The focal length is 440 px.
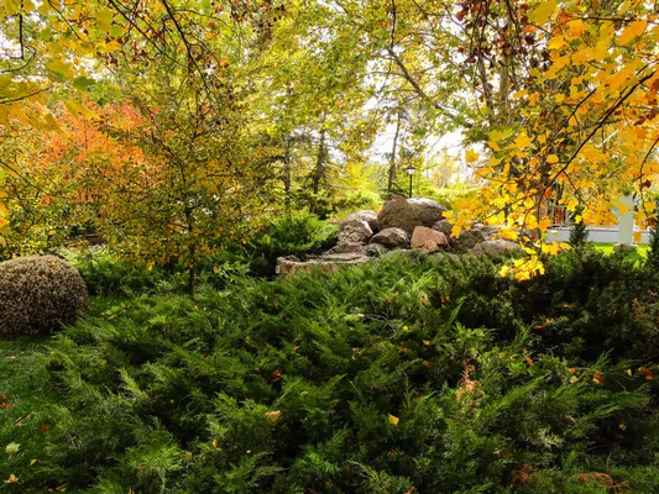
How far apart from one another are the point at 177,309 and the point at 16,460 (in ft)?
5.15

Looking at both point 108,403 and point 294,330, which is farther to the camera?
point 294,330

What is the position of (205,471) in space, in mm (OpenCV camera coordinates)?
(-535, 973, 1913)

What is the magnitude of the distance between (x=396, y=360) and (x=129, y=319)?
2625mm

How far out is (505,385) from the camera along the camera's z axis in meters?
2.58

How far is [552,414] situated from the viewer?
217 centimetres

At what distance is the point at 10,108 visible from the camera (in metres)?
1.36

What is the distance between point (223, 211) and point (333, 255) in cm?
296

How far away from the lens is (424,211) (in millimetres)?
8327

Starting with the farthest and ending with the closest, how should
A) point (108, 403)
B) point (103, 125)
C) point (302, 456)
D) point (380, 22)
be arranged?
point (380, 22) > point (103, 125) > point (108, 403) > point (302, 456)

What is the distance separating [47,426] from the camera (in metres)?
3.07

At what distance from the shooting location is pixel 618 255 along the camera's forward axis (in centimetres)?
368

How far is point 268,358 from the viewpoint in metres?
2.76

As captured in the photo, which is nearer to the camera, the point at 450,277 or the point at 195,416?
the point at 195,416

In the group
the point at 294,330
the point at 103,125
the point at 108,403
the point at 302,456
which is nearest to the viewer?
the point at 302,456

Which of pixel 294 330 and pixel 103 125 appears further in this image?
pixel 103 125

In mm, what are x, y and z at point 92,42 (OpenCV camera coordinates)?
(-1153, -995, 2164)

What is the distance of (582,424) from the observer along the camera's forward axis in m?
2.17

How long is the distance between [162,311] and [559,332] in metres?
3.28

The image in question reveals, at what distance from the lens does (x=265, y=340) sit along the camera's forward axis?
3244 millimetres

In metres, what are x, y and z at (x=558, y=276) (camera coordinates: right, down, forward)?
(1.92, 0.24, 3.60)

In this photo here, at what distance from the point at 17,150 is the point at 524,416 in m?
6.68

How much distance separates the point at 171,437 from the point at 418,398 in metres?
1.27
